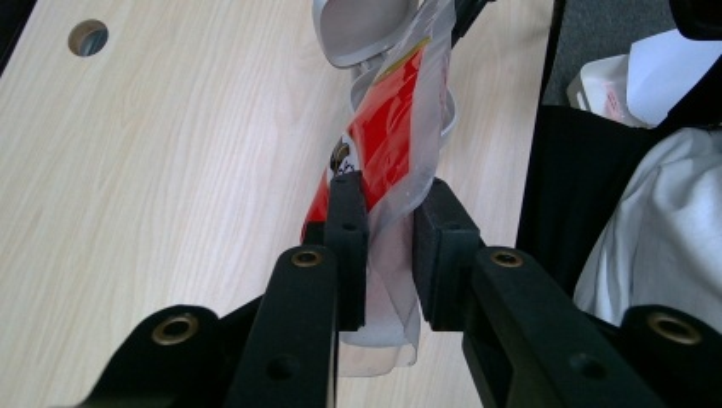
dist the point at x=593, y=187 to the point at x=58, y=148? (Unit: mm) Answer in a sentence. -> The straight-line distance between the point at x=593, y=187 and the point at x=58, y=148 is 602 millimeters.
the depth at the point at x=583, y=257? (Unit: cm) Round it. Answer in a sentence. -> From the viewpoint of this photo, the point at x=583, y=257 is 41 centimeters away.
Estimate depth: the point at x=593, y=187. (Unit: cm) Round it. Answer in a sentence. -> From where the picture was taken, the point at x=593, y=187 is about 42 centimeters away.
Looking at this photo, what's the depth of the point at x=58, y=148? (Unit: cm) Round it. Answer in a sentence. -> The point at x=58, y=148 appears at a camera distance of 40 centimeters.
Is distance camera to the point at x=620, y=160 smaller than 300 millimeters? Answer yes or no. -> no
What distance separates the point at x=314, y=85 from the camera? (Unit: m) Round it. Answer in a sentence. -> The distance from the camera to the point at x=314, y=85 is 0.40 meters.
